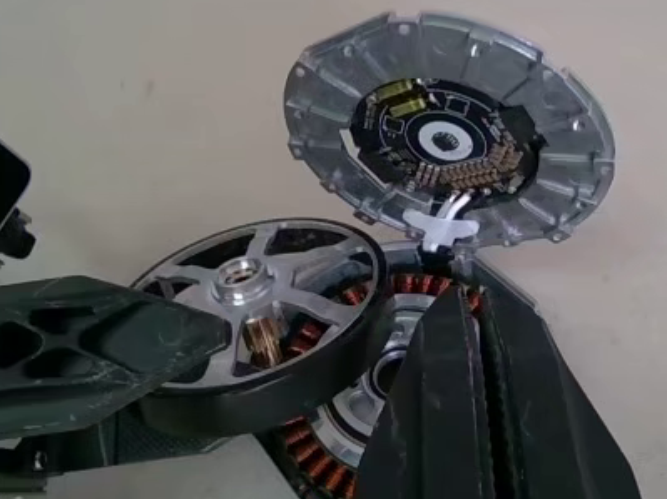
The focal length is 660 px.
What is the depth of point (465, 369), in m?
0.075
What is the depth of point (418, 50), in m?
0.148
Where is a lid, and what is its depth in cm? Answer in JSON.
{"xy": [437, 120], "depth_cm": 16.4}
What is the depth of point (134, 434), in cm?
16.5
